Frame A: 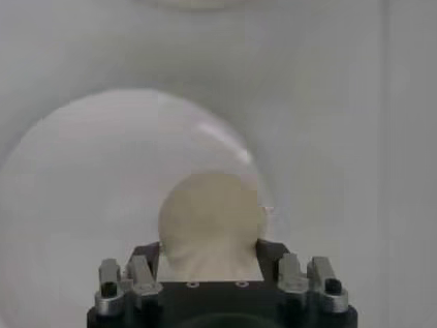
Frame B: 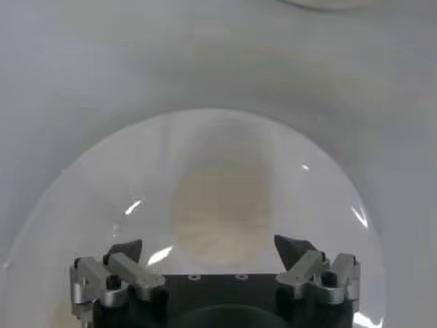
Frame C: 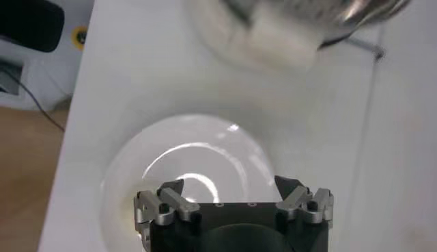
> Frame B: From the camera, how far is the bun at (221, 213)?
10.6 in.
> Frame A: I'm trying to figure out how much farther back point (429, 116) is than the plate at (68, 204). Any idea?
8.2 in.
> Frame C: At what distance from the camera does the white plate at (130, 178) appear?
14.7 in.
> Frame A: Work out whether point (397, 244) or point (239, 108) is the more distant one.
Point (397, 244).
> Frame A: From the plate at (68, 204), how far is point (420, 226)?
19.9 in.
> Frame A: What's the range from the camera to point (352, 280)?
19.0 in.
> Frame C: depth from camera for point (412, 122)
21.6 in.
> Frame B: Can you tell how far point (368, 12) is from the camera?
12.7 in.
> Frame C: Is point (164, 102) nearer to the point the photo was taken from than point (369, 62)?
Yes.
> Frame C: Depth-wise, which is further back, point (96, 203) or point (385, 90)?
Point (385, 90).
